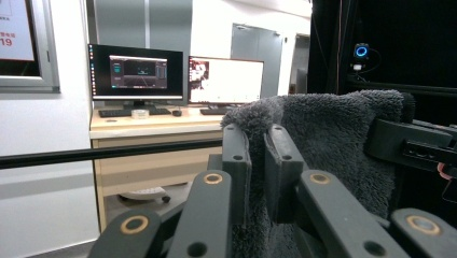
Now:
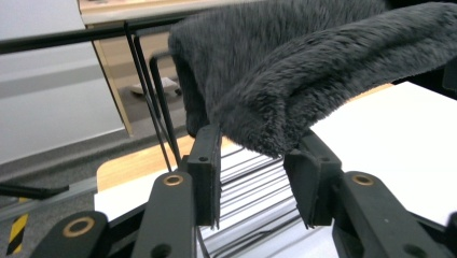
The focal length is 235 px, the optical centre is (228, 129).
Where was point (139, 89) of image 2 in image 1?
[127, 193]
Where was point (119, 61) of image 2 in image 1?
[113, 171]
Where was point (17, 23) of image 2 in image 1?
[31, 135]
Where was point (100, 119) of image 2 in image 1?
[77, 228]
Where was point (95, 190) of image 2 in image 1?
out of view
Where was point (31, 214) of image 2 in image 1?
out of view
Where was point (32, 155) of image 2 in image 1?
out of view
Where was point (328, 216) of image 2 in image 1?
on the gripper
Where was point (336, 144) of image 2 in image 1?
out of view
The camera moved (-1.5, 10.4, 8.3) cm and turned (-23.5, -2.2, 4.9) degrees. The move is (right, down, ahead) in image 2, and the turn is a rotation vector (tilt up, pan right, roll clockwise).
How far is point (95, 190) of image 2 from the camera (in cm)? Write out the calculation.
Same point in image 1: out of view, so can't triangulate
Estimated depth ≈ 114.9 cm
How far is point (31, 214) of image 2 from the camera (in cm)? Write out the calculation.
Same point in image 1: out of view, so can't triangulate
Estimated depth ≈ 106.8 cm
